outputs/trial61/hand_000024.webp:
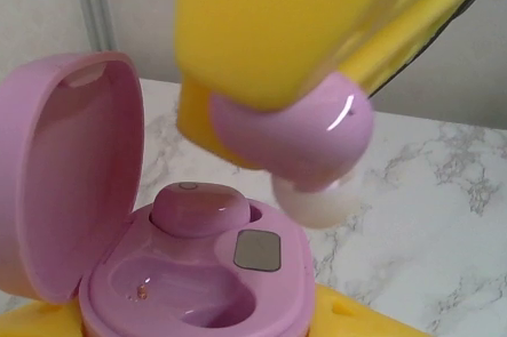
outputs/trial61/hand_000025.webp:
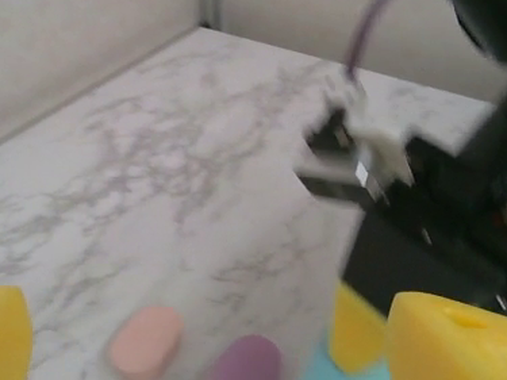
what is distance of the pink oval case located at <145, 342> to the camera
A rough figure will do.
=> 376 mm.
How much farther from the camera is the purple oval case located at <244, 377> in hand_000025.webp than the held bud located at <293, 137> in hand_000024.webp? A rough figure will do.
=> 299 mm.
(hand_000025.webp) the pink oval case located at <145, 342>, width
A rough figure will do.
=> 60 mm.
